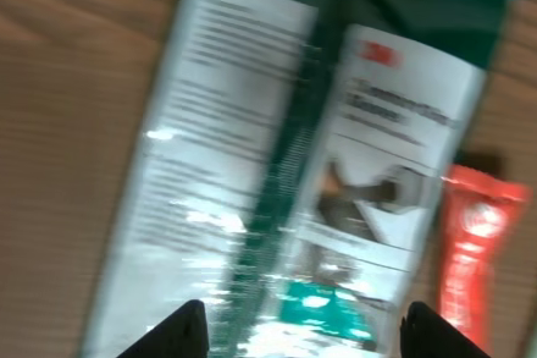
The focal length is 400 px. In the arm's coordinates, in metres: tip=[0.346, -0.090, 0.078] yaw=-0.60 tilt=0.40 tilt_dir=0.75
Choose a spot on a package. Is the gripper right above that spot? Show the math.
Package: pixel (321, 78)
Going straight down, the gripper lands at: (282, 244)
Error right in the image: about 0.016 m
Error up in the image: about 0.075 m
Image right, in the arm's axes = (cos(yaw), sin(yaw)) = (cos(-0.60), sin(-0.60)) = (0.825, -0.565)
Image up, in the arm's axes = (-sin(yaw), cos(yaw)) = (0.565, 0.825)
Move = error right * image right + error up * image up = 0.016 * (0.825, -0.565) + 0.075 * (0.565, 0.825) = (0.056, 0.053) m
Target = tip + move = (0.346, -0.090) + (0.056, 0.053) = (0.402, -0.037) m
Distance to move = sqrt(0.056^2 + 0.053^2) = 0.077 m
Lined up (within 0.02 m)? 0.077 >= 0.02, so no
